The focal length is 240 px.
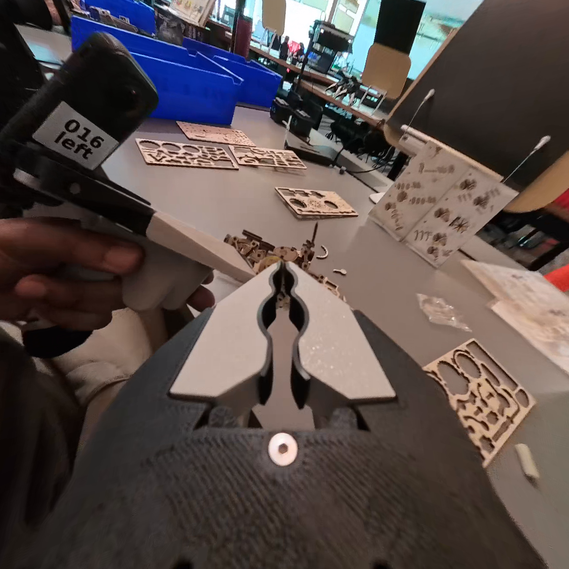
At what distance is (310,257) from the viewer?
0.278 m

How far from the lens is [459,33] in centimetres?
45.3

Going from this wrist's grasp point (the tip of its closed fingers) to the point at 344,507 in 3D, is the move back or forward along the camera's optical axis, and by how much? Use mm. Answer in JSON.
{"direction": "back", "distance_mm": 110}

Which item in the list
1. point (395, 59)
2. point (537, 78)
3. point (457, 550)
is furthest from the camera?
point (395, 59)

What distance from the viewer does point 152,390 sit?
6.5cm

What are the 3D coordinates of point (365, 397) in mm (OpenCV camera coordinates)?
(22, 30, 64)

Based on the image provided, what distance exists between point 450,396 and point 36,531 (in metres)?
0.357

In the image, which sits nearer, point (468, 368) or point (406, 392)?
point (406, 392)

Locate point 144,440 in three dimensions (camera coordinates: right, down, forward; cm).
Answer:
(-3.2, 3.6, 5.5)

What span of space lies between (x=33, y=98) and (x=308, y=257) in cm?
23.9

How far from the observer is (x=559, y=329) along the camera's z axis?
0.434 metres

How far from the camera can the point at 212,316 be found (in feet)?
0.298

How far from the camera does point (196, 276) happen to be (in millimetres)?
159

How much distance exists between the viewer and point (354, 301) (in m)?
0.318

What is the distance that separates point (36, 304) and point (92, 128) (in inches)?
4.81

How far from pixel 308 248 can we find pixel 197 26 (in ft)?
3.456

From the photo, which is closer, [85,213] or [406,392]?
[406,392]

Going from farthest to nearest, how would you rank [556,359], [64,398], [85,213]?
[556,359], [64,398], [85,213]

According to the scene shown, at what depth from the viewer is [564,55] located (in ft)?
1.244

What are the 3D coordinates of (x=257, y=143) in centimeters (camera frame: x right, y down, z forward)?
(-7.1, -36.6, 61.9)

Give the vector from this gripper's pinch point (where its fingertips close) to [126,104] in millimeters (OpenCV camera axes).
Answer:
(-110, -111, 14)

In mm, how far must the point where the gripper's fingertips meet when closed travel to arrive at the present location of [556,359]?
489

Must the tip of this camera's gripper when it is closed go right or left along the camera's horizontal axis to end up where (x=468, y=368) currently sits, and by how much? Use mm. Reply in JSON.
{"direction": "right", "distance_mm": 228}

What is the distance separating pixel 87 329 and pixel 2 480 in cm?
10.5

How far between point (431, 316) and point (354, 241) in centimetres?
17.3

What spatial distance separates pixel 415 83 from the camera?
19.29 inches

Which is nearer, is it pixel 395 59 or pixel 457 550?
pixel 457 550
